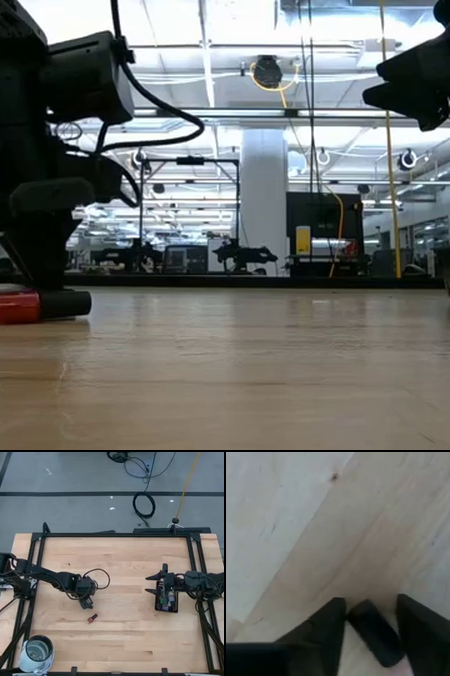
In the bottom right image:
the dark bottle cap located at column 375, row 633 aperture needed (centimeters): 1.4
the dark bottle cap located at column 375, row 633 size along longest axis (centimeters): 3.3
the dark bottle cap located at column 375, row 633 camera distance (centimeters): 9.1
